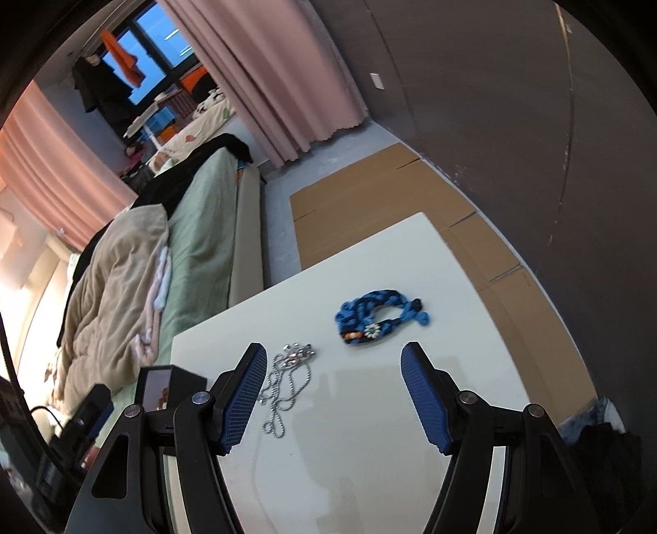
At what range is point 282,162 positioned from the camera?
1.485 meters

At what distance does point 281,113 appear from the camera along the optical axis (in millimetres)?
1230

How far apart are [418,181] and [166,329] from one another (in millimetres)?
1030

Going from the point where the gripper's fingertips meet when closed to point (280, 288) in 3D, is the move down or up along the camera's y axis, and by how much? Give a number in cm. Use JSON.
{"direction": "up", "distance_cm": 2.9}

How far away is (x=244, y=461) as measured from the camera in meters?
0.215

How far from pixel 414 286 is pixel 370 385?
0.344 ft

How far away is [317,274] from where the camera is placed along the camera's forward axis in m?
0.309

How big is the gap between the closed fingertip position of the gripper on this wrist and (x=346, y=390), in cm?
11.0

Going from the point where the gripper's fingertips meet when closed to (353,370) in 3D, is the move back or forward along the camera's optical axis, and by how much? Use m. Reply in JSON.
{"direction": "forward", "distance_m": 0.097}

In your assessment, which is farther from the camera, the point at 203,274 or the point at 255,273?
the point at 255,273

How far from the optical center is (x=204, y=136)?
1305mm

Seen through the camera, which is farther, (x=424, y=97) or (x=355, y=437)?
(x=424, y=97)

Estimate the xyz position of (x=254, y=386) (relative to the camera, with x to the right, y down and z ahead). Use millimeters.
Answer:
(-32, 43, 95)

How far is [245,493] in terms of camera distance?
0.192m

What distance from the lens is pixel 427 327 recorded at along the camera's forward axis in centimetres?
21.4

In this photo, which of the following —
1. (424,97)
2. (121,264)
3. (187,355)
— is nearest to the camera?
(187,355)

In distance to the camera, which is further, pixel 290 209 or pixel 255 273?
pixel 290 209

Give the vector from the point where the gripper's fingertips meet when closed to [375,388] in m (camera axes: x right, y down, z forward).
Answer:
(0.037, 0.057, 0.079)

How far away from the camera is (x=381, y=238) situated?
0.291 m

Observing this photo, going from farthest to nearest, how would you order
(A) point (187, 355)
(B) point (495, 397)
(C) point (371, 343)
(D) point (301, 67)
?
(D) point (301, 67) → (A) point (187, 355) → (C) point (371, 343) → (B) point (495, 397)

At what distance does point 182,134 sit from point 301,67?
889mm

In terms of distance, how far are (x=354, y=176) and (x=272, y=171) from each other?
0.723 metres

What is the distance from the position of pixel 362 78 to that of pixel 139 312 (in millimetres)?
1481

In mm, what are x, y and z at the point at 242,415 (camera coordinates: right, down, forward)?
(-33, 49, 80)

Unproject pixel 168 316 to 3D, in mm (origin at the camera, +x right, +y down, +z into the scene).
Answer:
(-344, 70, 449)

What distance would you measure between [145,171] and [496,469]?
7.038 feet

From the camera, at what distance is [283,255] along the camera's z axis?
42.98 inches
